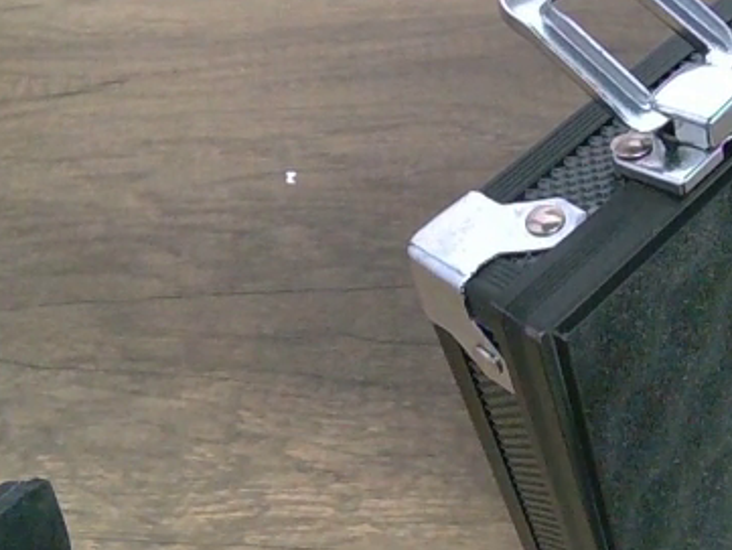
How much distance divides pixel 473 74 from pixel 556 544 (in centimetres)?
31.9

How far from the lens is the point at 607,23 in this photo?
435 millimetres

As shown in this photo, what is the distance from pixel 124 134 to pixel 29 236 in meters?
0.073

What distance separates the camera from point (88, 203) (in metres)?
0.412

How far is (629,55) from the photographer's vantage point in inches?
16.54

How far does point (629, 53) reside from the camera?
0.420 meters

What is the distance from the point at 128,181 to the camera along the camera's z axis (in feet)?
1.368

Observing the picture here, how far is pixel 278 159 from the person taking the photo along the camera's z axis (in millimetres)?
414

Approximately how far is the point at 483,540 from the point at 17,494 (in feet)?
0.798

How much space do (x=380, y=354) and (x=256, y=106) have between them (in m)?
0.165

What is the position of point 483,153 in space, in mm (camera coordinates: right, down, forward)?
(60, -62, 400)

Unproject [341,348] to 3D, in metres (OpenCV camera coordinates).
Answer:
(-0.010, 0.032, 0.355)

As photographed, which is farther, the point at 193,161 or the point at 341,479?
the point at 193,161

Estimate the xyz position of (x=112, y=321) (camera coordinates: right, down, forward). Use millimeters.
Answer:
(-115, 21, 375)

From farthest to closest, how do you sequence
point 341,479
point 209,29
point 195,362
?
point 209,29 > point 195,362 > point 341,479

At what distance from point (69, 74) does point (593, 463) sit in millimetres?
422

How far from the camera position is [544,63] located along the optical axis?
1.406 feet

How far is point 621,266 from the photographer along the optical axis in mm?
106

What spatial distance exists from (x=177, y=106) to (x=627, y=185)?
1.198 feet

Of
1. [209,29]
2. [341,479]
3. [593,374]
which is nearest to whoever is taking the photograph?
[593,374]

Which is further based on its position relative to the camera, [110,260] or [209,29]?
[209,29]

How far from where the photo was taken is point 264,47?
1.502 feet
